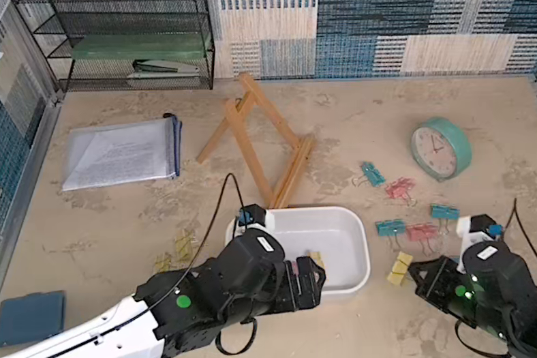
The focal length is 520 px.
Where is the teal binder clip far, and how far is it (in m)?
(373, 175), 1.044 m
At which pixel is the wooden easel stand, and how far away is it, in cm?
(235, 110), 87.4 cm
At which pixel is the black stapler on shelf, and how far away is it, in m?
(143, 69), 1.127 m
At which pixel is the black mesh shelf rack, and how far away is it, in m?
(90, 41), 1.116 m
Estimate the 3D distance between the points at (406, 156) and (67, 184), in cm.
69.8
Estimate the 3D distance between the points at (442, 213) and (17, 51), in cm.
95.1
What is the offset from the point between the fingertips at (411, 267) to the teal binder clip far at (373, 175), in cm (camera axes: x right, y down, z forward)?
-1.7, -12.4, 23.5
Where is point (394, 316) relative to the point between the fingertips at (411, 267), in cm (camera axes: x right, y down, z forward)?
-1.1, 10.2, 7.3
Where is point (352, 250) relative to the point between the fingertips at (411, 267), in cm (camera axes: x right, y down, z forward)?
-7.3, 0.4, 13.5
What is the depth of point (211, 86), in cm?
110.7
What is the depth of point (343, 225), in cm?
92.8
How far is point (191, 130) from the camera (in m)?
1.14
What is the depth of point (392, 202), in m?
1.01
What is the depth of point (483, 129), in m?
1.13
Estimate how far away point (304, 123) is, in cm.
115.6
